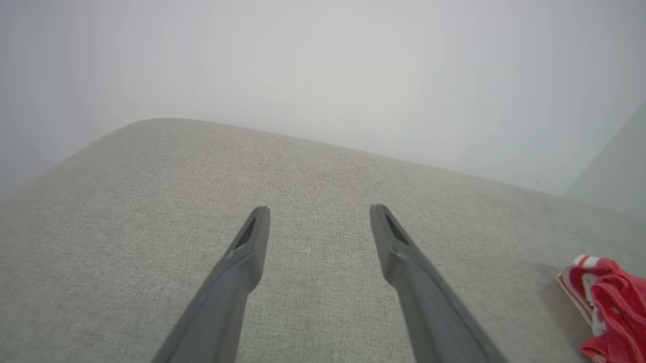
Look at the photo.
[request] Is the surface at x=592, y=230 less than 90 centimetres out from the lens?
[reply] yes
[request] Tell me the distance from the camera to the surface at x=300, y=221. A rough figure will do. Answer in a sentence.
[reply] In this image, the depth of the surface at x=300, y=221 is roughly 26 centimetres.
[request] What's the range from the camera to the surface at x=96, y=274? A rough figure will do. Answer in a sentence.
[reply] The range from the camera to the surface at x=96, y=274 is 18 centimetres.
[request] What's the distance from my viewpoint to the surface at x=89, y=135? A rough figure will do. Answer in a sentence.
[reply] From the viewpoint of this photo, the surface at x=89, y=135 is 61 centimetres away.
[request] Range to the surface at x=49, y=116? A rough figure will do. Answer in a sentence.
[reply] The photo places the surface at x=49, y=116 at a depth of 58 centimetres.
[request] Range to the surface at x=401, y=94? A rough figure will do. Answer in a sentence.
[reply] Along the camera's viewing axis, the surface at x=401, y=94 is 55 centimetres out.
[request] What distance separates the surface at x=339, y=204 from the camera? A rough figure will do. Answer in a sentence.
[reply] The photo places the surface at x=339, y=204 at a depth of 29 centimetres.
